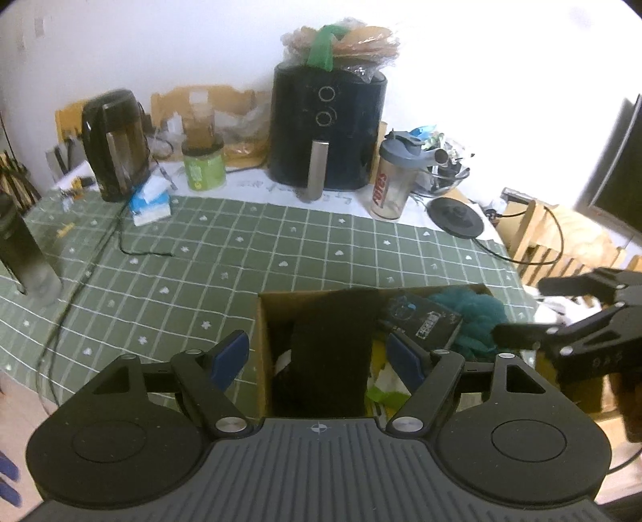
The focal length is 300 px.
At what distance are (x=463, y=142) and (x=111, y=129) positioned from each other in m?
0.999

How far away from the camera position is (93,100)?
1.394 ft

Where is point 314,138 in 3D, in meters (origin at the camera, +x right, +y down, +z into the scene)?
(-0.007, -0.254, 0.556)

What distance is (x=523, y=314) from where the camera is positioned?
48.2 cm

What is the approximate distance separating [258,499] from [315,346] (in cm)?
17.9

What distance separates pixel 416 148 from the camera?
484 mm

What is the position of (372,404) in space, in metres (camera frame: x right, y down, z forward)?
(0.043, 0.109, 0.216)

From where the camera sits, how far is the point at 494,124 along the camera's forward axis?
2.536ft

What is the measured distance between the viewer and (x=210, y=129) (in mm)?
530

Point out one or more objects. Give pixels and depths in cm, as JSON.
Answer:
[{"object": "cardboard box", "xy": [263, 333], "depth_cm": 25.2}, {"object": "blue tissue box", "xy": [152, 206], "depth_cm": 53.4}, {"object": "shaker bottle", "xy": [393, 181], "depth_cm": 53.8}, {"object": "black tissue pack", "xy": [427, 321], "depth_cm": 24.2}, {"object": "black air fryer", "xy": [327, 132], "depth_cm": 54.7}, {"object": "teal fluffy cloth", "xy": [478, 317], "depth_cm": 23.9}]

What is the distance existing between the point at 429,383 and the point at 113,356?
0.445 m

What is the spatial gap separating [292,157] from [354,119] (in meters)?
0.153

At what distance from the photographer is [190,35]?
679 mm

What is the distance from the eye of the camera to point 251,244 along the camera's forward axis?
532 mm

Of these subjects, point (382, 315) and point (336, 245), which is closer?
point (382, 315)

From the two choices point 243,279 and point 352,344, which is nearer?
point 352,344

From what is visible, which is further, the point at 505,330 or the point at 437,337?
the point at 437,337

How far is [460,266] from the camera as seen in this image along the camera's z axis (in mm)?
551
